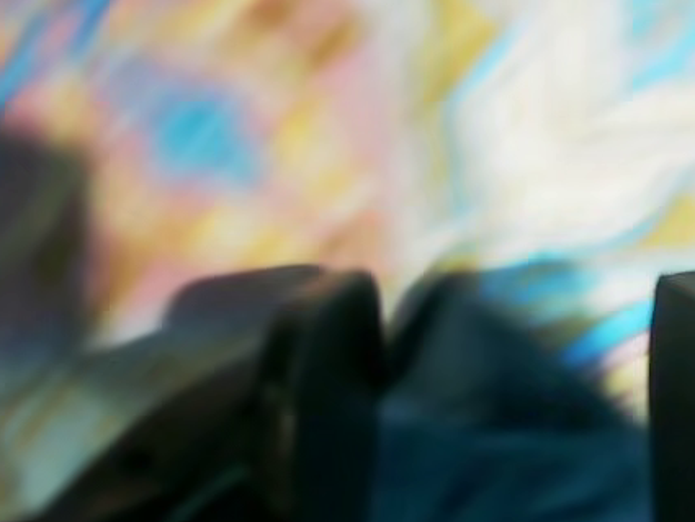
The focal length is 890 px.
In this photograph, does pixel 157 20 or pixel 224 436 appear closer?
pixel 224 436

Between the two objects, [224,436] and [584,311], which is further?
[584,311]

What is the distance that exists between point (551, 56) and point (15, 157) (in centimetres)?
7.7

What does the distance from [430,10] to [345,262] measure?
0.132ft

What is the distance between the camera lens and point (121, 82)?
5.27 inches

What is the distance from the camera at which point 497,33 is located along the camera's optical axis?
0.140m

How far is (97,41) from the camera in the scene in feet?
0.441

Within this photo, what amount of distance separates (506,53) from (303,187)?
0.037 metres

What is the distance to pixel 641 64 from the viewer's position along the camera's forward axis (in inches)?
5.55

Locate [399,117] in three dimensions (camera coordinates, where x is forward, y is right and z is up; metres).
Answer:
(0.136, 0.008, 0.021)

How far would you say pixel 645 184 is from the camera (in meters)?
0.138

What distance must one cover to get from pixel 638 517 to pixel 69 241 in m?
0.089

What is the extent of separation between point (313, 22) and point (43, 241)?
4.8 cm

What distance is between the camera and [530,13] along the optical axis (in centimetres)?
14.1

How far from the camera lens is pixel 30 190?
13.1 centimetres

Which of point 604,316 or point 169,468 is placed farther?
point 604,316

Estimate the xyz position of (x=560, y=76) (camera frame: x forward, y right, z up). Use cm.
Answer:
(13.9, 3.3, 2.9)

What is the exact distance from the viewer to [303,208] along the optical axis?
133 mm

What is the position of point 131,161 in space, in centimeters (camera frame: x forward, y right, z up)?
(13.2, -2.8, 1.3)

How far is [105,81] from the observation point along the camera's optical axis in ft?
0.438
